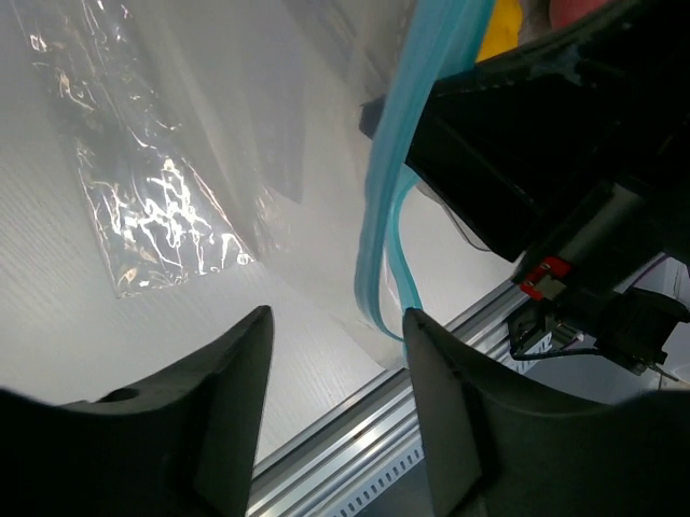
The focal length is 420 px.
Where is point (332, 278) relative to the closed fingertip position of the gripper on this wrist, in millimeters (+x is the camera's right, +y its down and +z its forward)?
(-10, -6, 211)

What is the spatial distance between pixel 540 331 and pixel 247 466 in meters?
0.515

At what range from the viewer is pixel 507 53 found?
13.4 centimetres

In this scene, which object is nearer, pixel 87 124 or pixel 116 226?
pixel 87 124

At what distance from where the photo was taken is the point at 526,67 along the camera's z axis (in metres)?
0.112

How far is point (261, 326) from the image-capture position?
0.404ft

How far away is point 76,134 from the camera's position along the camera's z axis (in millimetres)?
234

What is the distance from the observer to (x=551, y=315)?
535 millimetres

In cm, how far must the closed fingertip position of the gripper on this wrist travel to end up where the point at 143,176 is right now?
18.0

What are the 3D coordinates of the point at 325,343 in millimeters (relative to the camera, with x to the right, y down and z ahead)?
(-20, 73, 382)

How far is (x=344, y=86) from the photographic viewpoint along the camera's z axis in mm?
303

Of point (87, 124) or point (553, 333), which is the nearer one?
point (87, 124)

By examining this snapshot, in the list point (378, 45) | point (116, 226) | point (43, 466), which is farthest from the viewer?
point (378, 45)

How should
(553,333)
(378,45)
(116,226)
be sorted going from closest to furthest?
(116,226), (378,45), (553,333)

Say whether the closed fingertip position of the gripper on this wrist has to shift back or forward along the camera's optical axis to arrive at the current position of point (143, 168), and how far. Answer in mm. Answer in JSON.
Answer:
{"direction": "forward", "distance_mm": 108}

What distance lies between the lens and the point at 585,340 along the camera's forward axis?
0.549 metres

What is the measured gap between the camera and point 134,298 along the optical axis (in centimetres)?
28.3

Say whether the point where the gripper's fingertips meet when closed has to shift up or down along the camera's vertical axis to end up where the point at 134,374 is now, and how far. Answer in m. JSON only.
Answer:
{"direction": "down", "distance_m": 0.062}

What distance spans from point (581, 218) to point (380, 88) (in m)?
0.242

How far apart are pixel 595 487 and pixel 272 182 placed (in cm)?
28.3

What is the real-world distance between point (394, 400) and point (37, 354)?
33.0cm

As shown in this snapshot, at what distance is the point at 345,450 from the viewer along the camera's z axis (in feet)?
1.478

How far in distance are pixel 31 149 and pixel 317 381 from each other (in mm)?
281

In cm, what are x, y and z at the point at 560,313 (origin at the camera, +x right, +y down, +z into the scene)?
(27.2, 6.6, 53.3)

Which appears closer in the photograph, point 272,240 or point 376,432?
point 272,240

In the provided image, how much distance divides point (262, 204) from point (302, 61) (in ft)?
0.330

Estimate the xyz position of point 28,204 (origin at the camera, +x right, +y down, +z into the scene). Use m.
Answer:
(-0.179, -0.033, 0.234)
